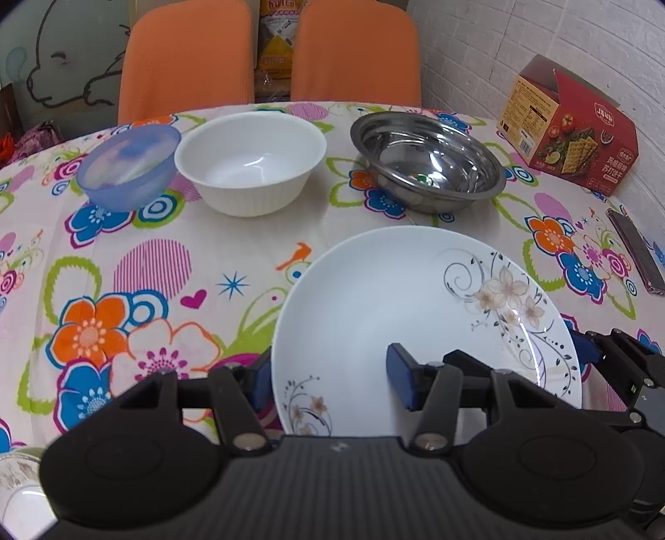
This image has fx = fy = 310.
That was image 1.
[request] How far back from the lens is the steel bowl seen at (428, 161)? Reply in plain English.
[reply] Around 27.9 cm.
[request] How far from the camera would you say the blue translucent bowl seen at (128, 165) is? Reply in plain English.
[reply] Somewhere near 22.5 cm.
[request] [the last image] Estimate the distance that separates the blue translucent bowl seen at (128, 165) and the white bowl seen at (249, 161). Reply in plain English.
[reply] Roughly 12.2 cm.
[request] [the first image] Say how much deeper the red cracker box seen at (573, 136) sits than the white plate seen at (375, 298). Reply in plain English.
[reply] That's about 13.9 cm.
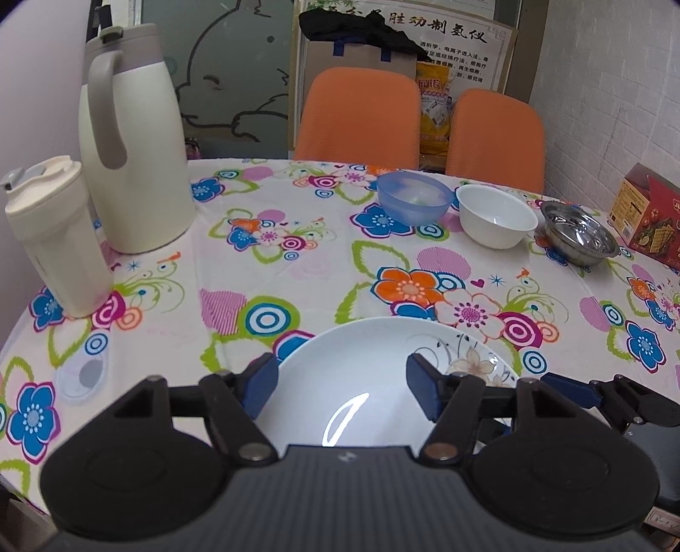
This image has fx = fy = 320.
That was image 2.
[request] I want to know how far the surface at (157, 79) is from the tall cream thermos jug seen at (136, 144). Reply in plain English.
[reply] Straight line: 7.0 cm.
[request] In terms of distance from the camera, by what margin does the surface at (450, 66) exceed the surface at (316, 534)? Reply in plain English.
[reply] My estimate is 104.9 cm.
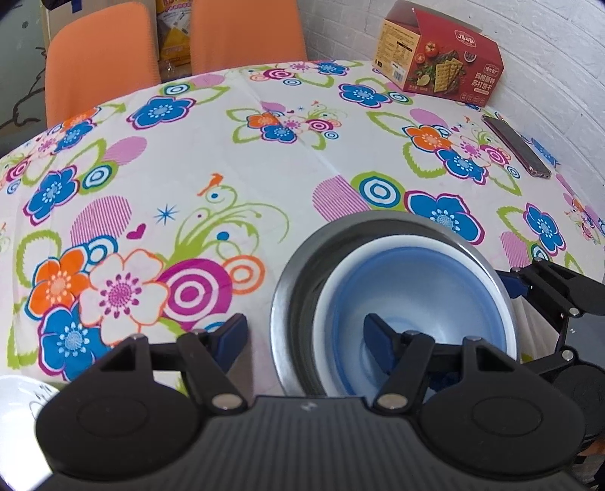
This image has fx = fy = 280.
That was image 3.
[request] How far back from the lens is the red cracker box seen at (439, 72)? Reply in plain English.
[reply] I'd estimate 37.4 cm.
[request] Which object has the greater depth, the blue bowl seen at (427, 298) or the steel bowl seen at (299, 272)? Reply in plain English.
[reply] The blue bowl is deeper.
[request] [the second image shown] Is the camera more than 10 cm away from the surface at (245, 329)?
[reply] Yes.
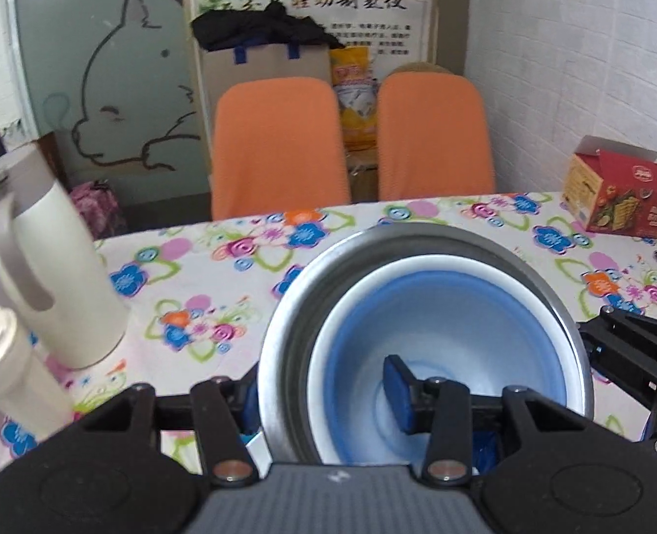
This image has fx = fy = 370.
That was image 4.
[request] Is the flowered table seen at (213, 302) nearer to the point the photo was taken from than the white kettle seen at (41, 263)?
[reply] No.
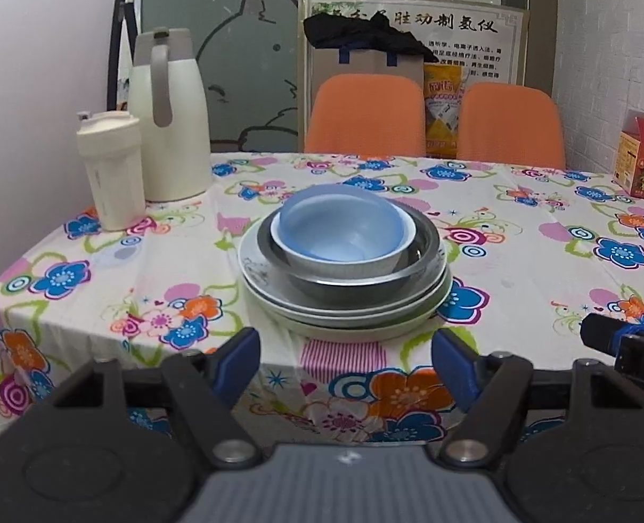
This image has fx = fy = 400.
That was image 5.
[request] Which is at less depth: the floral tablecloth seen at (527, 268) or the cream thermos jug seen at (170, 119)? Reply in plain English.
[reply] The floral tablecloth, by the look of it.
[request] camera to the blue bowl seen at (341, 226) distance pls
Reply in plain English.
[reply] About 31.9 cm.
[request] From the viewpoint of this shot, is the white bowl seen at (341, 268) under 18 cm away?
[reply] No.
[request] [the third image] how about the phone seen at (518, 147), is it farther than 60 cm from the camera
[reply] No.
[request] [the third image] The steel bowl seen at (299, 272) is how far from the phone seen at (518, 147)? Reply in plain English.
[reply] About 46.4 cm, straight-line.
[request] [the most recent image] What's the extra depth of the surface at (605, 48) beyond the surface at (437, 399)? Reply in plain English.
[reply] Roughly 61.7 cm.
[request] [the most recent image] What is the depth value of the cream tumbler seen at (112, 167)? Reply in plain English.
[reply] 43.1 cm, roughly.
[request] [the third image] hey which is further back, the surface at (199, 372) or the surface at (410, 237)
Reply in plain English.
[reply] The surface at (410, 237), by depth.
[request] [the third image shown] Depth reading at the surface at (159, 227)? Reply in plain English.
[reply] Somewhere near 19.0 cm.
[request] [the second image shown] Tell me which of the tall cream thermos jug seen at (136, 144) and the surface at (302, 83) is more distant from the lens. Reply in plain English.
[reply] The surface at (302, 83) sits farther back.
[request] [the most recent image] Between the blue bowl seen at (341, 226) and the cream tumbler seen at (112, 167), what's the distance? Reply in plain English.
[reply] My estimate is 31.0 cm.
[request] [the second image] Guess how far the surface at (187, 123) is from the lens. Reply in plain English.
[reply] Roughly 130.5 cm.
